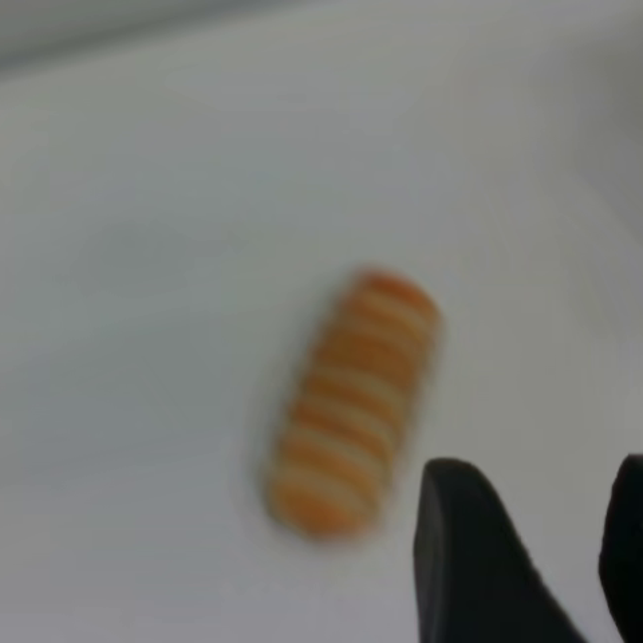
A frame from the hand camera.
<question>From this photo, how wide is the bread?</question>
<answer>Somewhere near 62 millimeters.</answer>
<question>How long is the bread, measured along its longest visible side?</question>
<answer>It's about 147 millimeters long.</answer>
